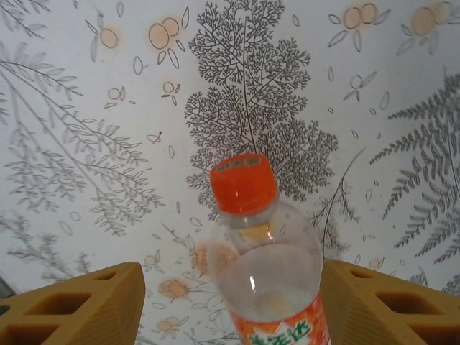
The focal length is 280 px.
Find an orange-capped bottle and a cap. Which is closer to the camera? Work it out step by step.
Orange-capped bottle: at (266, 255), depth ≈ 14.7 cm
Cap: at (243, 183), depth ≈ 12.4 cm
Depths: 12.4 < 14.7
Closer: cap
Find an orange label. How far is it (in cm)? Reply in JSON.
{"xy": [305, 328], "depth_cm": 14.3}
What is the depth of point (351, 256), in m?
0.200
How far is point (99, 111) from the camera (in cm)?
15.1
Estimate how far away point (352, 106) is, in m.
0.158
